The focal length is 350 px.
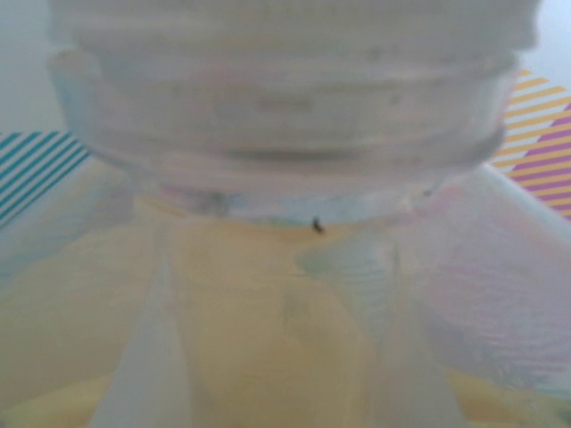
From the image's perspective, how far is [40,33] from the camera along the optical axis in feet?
0.657

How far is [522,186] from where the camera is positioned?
26.0cm

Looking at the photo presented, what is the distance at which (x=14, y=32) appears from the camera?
0.625 ft

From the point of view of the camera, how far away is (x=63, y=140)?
255mm

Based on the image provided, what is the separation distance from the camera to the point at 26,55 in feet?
0.660

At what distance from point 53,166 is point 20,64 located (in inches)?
3.17

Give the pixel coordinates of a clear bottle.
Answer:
(285, 116)

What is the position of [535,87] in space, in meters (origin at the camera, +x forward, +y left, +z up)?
(0.245, -0.181, 0.090)

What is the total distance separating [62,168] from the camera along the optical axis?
0.268m

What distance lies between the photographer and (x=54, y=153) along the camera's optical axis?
0.838ft

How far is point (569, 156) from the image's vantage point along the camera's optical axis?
0.246m

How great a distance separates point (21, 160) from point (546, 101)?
0.367m

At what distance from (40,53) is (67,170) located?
0.307ft

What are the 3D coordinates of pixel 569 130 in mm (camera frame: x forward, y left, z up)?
(242, -202, 59)
